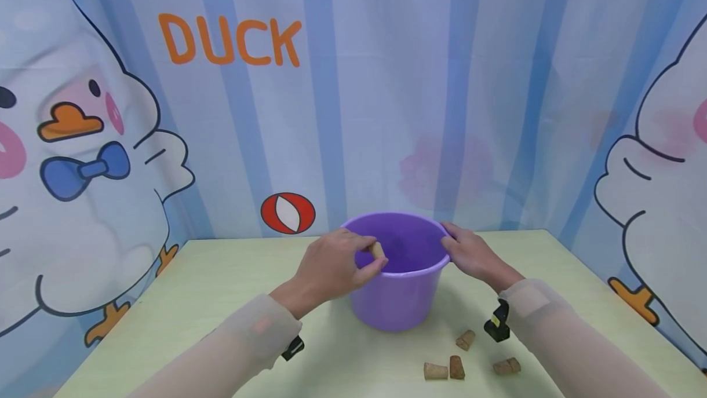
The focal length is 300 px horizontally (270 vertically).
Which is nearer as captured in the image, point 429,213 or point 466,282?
point 466,282

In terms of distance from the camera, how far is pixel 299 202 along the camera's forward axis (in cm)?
77.5

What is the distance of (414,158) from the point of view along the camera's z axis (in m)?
0.728

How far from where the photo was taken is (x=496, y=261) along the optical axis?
43.1 centimetres

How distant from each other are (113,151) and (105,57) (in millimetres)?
210

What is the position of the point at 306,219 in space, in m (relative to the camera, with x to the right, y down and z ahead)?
(-0.127, 0.061, 0.805)

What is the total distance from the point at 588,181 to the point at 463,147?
0.293 metres

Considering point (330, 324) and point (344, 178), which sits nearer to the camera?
point (330, 324)

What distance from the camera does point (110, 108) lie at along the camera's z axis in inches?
21.23

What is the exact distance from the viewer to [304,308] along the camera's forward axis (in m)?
0.355

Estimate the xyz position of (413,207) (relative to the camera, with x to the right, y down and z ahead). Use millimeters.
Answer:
(160, 24, 795)

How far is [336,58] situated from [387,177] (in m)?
0.317

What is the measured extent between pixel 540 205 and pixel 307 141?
2.076 ft

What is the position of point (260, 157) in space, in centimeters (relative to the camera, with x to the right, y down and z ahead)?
(-22.1, -10.8, 71.5)

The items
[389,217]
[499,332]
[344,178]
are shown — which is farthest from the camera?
[344,178]

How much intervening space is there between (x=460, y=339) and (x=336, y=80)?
594mm

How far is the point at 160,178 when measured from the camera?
71.4 cm

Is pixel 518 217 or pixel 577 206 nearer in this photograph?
pixel 577 206

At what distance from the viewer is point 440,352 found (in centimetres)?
49.5

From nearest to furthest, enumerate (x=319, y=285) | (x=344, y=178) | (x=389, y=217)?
(x=319, y=285) < (x=389, y=217) < (x=344, y=178)

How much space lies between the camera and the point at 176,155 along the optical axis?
0.707 metres

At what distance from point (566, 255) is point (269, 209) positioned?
744mm

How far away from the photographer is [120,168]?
55.1cm
